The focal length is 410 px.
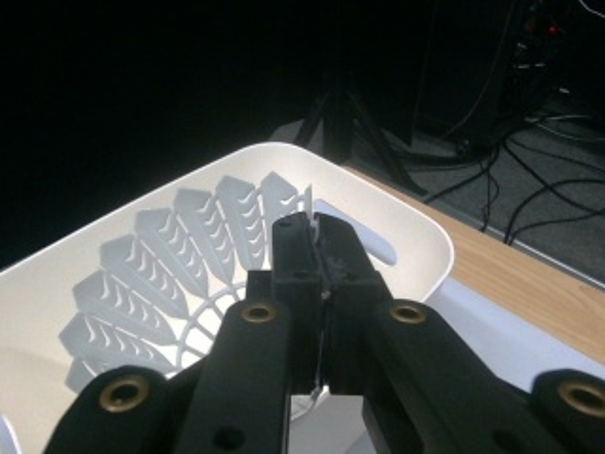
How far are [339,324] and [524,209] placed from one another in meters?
1.49

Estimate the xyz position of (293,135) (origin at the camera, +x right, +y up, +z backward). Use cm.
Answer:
(-3.7, 35.4, -159.3)

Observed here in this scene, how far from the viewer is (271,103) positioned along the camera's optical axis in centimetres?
144.8

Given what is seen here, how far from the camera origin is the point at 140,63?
1084 millimetres

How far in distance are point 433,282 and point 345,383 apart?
0.19 meters

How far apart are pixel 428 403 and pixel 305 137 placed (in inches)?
55.86

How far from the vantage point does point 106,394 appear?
0.06 meters

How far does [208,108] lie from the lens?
4.260ft

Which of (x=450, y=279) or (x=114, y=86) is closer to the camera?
(x=450, y=279)

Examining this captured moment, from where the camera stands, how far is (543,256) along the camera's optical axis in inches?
48.93

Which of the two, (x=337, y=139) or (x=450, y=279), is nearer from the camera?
(x=450, y=279)

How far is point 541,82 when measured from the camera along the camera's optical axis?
1.66 meters

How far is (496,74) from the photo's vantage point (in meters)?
1.26

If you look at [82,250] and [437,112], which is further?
[437,112]

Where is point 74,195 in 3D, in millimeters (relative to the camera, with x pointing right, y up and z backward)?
(-669, 92, -1150)

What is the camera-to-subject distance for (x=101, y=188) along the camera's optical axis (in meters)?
1.19

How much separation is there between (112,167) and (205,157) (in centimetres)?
31.8

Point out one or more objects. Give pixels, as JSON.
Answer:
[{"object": "slotted skirt", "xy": [159, 275]}]
